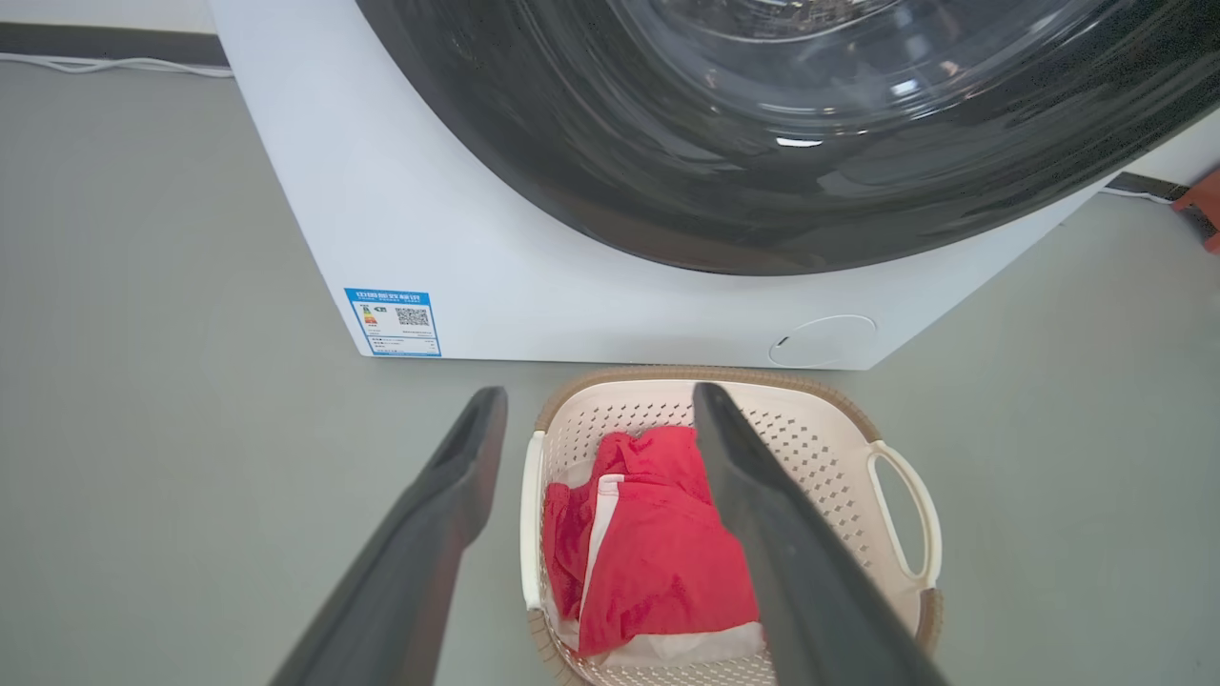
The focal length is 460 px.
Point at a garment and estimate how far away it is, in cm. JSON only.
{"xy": [667, 587], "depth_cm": 35.1}
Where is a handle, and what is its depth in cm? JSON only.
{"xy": [531, 482], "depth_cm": 30.7}
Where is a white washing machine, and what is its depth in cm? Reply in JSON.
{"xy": [692, 182], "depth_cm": 28.4}
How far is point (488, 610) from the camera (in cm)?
38.6
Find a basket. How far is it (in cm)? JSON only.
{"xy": [820, 434], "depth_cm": 42.1}
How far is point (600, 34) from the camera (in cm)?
22.7
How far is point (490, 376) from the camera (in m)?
0.49
